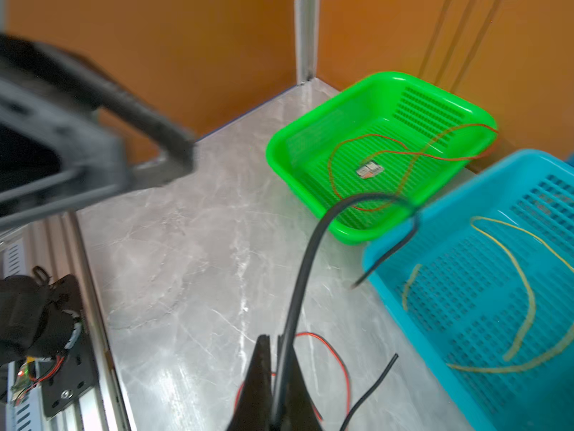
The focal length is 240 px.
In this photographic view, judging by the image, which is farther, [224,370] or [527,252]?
[527,252]

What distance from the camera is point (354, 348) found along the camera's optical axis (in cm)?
35.8

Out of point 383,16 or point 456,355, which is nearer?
point 456,355

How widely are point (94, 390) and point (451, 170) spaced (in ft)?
2.07

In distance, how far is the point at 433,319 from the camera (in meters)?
0.37

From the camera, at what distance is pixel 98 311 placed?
1.347 feet

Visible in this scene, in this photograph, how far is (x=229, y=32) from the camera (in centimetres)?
56.3

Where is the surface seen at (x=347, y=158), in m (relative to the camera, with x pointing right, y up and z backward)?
(0.135, 0.121, -0.546)

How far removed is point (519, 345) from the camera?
0.35 m

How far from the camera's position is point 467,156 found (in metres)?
0.41

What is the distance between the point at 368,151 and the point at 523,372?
1.359ft

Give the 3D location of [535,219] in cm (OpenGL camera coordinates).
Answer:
(41.3, -0.6, -41.7)

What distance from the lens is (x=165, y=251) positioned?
459mm

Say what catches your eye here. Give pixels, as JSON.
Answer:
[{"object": "black cable", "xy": [300, 280]}]

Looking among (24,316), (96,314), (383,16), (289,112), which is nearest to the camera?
(24,316)

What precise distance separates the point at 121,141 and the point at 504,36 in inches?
22.28

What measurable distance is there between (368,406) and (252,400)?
0.34 m

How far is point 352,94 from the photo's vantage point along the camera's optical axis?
0.52m
